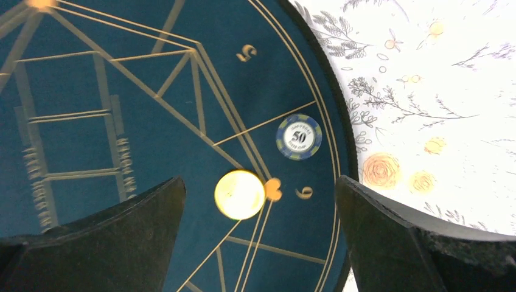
* **the blue disc near (300, 132) width, estimated:** 4 cm
* **the yellow disc near (239, 188) breadth:** 5 cm
* **the yellow disc near (239, 188) camera distance:** 27 cm
